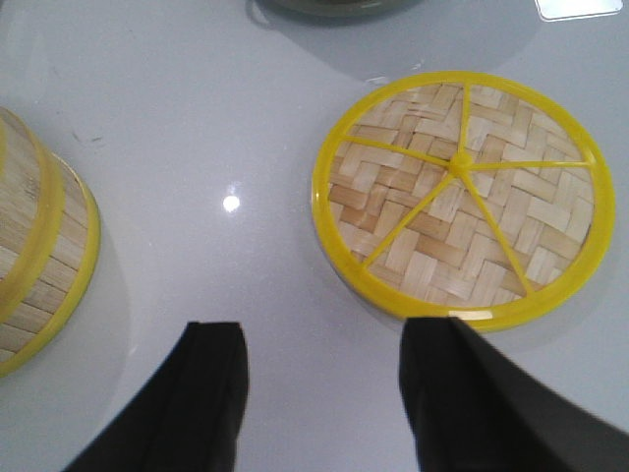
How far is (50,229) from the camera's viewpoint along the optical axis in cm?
34.8

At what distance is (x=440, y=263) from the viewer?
1.104ft

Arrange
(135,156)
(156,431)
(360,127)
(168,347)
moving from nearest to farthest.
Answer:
(156,431) → (168,347) → (360,127) → (135,156)

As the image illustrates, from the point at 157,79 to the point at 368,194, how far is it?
255mm

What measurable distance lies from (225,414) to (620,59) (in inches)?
18.88

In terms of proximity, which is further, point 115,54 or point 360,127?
point 115,54

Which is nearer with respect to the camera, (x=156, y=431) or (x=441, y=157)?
(x=156, y=431)

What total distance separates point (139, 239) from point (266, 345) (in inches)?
5.67

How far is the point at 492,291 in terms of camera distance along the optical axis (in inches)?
12.98

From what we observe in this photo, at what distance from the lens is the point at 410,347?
9.9 centimetres

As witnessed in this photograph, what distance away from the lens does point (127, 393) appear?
35.4cm

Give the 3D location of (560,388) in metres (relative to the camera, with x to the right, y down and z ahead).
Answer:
(0.165, 0.108, 0.323)

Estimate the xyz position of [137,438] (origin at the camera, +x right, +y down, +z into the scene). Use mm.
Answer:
(-26, 32, 73)

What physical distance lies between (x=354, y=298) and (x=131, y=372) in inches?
6.85

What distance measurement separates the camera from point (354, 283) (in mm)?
351

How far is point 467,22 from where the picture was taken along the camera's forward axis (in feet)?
1.523

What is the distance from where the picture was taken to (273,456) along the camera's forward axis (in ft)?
1.069

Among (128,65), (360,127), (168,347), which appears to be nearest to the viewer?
(168,347)

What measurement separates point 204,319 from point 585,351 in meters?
0.270

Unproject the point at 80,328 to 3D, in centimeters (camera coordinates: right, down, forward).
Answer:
(-18.0, 8.1, 38.0)

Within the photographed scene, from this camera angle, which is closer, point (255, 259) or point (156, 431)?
point (156, 431)

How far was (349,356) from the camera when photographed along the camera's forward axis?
34.7 centimetres

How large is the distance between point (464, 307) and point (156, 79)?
14.08 inches
